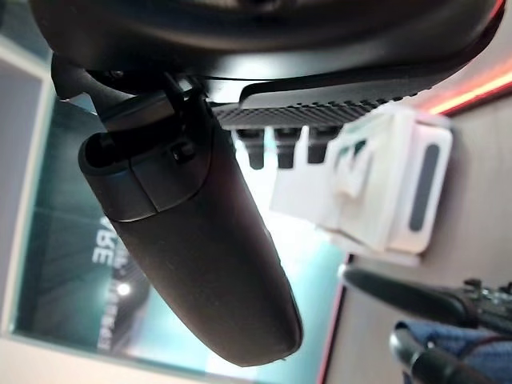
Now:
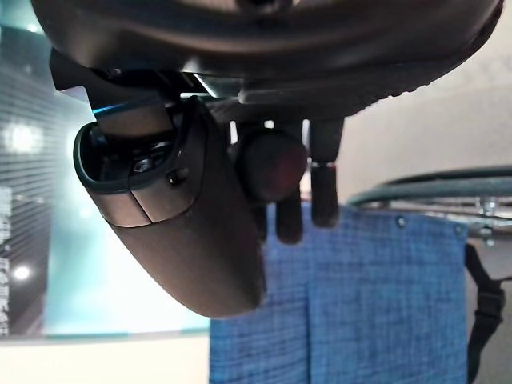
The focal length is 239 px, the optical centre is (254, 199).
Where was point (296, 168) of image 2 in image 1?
moved
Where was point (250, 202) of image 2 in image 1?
moved
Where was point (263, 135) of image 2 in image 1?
moved
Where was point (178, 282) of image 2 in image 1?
on the gripper
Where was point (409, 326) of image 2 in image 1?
out of view
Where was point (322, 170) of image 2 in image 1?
moved
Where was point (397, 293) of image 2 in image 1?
out of view
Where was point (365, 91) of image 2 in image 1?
on the gripper
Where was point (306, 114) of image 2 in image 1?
on the gripper
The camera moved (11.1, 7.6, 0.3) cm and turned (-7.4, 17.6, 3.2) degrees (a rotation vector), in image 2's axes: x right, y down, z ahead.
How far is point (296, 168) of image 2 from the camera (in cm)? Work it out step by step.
Match in image 1: it moved, so can't triangulate
Depth by eye ≈ 9.7 cm
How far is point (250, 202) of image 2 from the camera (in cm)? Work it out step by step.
Match in image 1: it moved, so can't triangulate
Depth by eye ≈ 9.4 cm
